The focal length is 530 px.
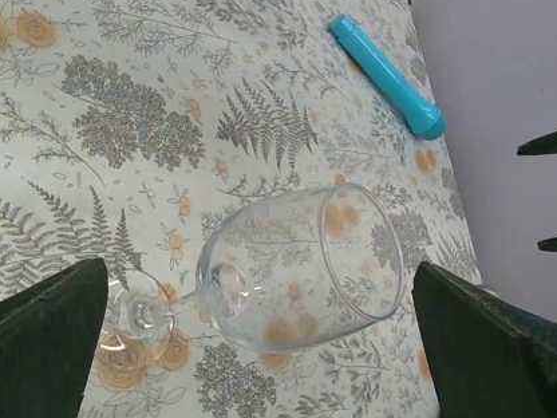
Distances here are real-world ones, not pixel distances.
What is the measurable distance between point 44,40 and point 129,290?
0.621ft

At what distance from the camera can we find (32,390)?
10.3 centimetres

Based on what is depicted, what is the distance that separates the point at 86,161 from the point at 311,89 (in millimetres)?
323

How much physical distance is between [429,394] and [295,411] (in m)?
0.233

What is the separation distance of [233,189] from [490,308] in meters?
0.376

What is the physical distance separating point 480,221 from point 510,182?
0.081 m

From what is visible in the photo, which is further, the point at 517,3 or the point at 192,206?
the point at 517,3

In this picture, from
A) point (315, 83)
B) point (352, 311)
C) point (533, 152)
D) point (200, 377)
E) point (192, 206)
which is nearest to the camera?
point (352, 311)

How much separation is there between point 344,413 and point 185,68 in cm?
35.0

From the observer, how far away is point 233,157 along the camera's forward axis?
1.590 feet

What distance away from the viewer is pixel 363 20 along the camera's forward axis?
79.1 cm

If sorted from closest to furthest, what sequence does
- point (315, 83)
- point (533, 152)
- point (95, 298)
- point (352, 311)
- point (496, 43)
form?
point (95, 298), point (352, 311), point (533, 152), point (315, 83), point (496, 43)

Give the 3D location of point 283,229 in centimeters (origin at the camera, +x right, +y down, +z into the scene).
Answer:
(0.2, 0.9, 23.8)

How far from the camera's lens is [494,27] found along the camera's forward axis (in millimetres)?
919

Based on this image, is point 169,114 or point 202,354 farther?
point 169,114

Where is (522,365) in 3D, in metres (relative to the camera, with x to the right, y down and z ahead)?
(0.041, 0.026, 0.088)

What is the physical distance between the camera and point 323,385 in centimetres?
48.2

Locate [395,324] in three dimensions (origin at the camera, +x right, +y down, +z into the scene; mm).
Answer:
(134, 132, 603)

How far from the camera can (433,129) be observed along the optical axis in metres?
0.769

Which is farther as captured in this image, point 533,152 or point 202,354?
point 202,354

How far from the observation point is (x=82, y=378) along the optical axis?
0.131m

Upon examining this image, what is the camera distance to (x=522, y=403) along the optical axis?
8.8 centimetres

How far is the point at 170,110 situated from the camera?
44.4 cm
